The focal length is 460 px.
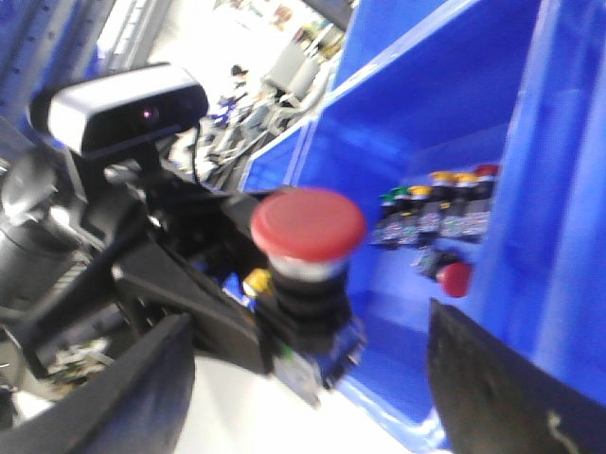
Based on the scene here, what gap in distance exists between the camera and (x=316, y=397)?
17.1 cm

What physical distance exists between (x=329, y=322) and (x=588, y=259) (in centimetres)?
10.9

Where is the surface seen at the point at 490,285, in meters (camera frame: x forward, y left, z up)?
(0.232, -0.091, -0.034)

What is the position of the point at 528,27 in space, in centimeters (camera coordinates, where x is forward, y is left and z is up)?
(35.0, -16.6, 14.2)

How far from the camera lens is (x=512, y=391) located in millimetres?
77

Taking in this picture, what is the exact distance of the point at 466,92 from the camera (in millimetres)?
468

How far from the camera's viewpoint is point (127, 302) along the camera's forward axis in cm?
20.1

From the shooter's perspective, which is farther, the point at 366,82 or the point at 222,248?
the point at 366,82

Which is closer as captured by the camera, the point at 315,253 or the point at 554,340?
the point at 315,253

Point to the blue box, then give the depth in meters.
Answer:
(426, 113), 0.543 meters

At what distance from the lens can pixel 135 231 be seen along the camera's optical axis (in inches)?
8.57

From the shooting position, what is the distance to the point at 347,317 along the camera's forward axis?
0.17 m

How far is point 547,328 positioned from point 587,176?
0.219 feet

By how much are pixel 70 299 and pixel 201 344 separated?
0.196 feet

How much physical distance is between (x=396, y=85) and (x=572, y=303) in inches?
14.18

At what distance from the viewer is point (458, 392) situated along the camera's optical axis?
0.10 metres

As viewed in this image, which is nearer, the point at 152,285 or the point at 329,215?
the point at 329,215

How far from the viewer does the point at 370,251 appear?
0.67m
